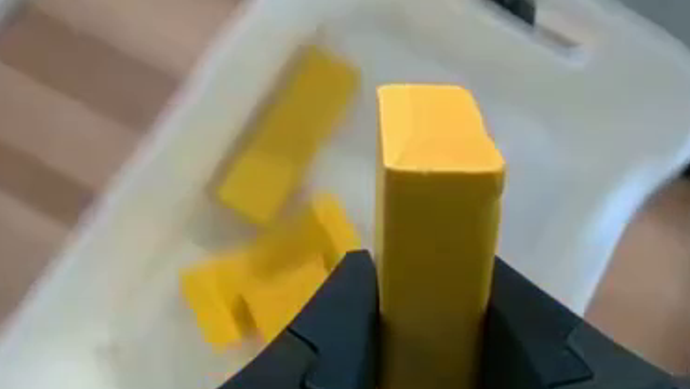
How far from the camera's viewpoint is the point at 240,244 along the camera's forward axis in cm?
24.1

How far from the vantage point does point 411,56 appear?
260mm

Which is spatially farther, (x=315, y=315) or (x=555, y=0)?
(x=555, y=0)

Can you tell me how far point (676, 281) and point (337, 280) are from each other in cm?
22.3

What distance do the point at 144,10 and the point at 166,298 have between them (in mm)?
121

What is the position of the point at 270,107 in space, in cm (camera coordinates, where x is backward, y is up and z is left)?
(-23.7, 3.4, 2.9)

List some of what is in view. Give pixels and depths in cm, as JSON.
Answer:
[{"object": "yellow bar", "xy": [437, 190], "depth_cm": 7.2}]

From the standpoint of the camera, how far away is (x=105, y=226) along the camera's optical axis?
6.32 inches

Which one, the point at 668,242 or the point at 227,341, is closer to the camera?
the point at 227,341

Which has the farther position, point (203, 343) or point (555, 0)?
point (203, 343)

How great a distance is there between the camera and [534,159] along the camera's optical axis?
259mm

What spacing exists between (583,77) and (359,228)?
10.2 centimetres

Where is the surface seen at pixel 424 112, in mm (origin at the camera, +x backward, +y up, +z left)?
(-86, 12, -11)

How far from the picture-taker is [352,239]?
0.22 m

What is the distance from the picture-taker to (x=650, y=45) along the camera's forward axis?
188 millimetres

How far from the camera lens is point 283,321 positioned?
0.21 m

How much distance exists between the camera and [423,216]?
0.07 metres

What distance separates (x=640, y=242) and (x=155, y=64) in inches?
8.75
